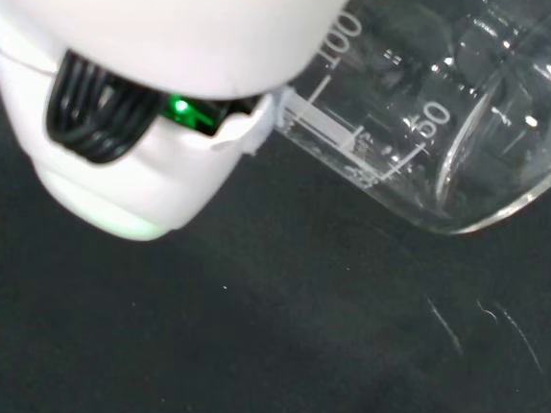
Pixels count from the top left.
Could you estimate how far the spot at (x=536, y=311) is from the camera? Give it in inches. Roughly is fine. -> 10 inches.
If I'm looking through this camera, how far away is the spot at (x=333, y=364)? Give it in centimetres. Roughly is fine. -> Somewhere near 23 centimetres.
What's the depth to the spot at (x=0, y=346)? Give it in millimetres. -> 204 millimetres or so.
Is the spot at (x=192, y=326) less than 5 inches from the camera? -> No
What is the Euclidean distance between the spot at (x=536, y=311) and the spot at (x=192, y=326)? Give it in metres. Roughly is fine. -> approx 0.15 metres
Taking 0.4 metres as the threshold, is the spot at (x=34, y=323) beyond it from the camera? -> No
